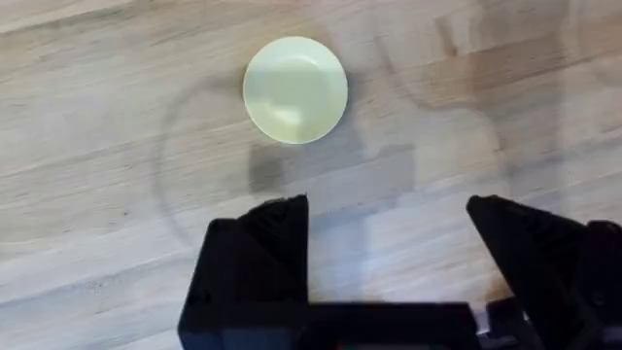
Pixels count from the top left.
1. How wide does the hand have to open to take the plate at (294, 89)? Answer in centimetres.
11.6 centimetres
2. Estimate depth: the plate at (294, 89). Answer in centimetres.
39.3 centimetres
